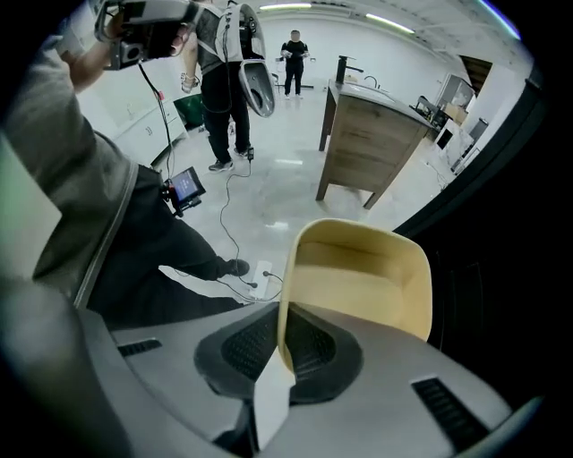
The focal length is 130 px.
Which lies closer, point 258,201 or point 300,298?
point 300,298

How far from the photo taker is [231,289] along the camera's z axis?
0.794 metres

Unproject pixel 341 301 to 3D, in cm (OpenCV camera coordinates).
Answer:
(6.2, 7.1, 12.9)

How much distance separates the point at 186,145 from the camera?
161.9 cm

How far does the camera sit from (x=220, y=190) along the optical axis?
116.9 cm

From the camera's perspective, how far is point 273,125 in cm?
173.4

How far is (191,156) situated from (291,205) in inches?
62.62

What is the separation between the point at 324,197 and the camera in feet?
3.592

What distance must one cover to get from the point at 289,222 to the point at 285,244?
0.594 feet

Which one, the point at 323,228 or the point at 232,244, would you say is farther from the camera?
the point at 232,244

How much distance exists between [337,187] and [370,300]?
1.194 m

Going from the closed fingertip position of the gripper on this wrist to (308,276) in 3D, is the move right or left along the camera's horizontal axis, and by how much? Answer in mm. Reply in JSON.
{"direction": "right", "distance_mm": 32}

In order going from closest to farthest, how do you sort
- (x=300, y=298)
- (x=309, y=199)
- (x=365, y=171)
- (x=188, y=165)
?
(x=300, y=298) → (x=365, y=171) → (x=309, y=199) → (x=188, y=165)

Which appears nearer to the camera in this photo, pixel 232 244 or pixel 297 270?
pixel 297 270

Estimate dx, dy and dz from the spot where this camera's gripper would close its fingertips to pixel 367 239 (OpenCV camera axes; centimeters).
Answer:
(9.6, -4.7, 2.4)

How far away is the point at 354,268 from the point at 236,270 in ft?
2.564

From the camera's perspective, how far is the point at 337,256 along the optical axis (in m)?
0.140

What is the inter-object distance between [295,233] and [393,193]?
1110mm

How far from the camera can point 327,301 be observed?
12.8 cm

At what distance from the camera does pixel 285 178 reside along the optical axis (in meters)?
1.207

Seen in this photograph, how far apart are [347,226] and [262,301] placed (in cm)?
79.1

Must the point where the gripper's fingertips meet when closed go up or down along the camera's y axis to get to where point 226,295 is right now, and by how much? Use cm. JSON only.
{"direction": "down", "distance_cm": 33.7}

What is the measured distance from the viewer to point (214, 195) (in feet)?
3.751

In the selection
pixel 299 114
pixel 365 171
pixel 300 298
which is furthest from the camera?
pixel 299 114

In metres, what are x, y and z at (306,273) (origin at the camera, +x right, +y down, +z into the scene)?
(0.024, 0.040, 0.134)

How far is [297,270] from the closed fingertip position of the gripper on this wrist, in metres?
0.038

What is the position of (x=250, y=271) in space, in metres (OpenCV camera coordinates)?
(-0.216, 0.244, 0.852)
